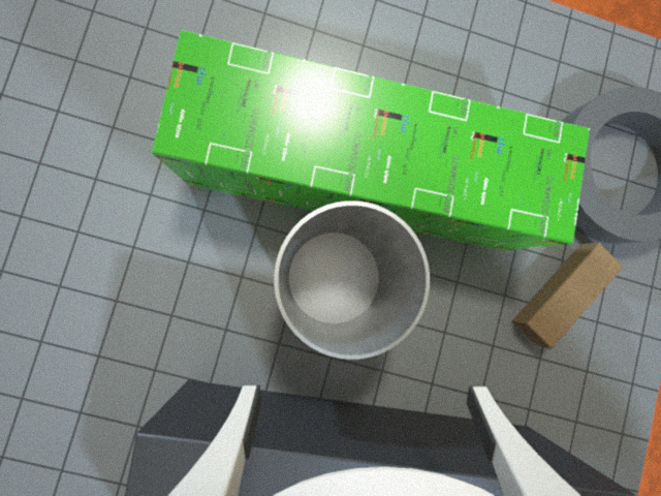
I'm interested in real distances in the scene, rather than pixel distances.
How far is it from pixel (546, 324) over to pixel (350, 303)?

0.137 m

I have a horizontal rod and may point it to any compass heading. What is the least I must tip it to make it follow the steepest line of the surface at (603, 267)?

0°

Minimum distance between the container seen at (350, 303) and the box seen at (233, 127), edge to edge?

0.006 m

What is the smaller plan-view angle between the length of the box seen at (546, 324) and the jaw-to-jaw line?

45°

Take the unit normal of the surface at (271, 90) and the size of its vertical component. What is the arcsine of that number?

90°

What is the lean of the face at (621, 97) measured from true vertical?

90°

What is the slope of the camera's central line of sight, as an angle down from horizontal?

83°

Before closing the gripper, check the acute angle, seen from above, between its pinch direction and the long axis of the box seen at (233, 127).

11°

